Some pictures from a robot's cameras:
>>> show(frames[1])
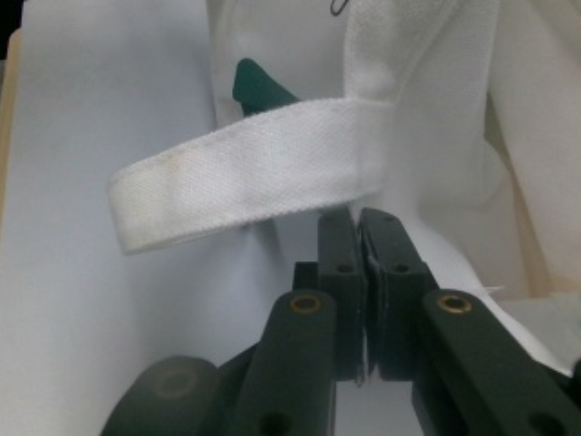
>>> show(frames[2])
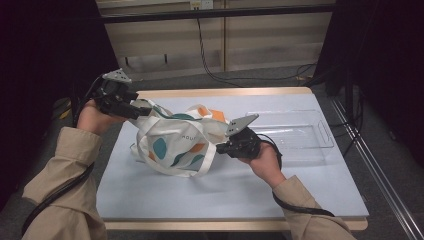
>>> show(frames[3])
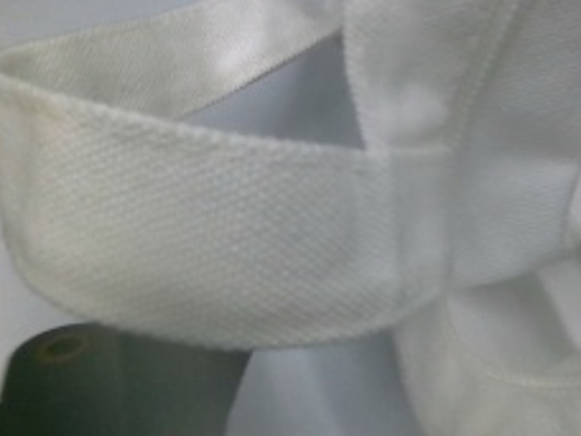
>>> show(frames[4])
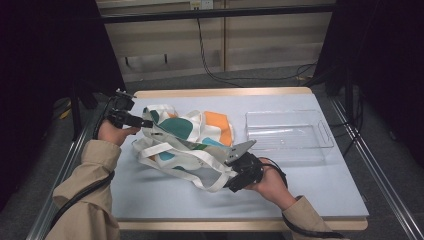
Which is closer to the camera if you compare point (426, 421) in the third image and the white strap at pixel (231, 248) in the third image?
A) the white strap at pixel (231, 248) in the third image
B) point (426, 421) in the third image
A
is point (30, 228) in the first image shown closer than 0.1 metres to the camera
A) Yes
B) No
B
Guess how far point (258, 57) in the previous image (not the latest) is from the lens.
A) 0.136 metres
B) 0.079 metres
A
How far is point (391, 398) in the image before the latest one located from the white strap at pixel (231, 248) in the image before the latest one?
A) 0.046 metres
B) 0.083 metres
B
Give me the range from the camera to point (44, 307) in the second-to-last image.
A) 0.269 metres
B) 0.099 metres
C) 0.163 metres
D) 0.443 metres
C
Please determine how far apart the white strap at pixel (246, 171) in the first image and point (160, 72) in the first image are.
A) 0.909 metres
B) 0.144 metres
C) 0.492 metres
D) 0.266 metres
D
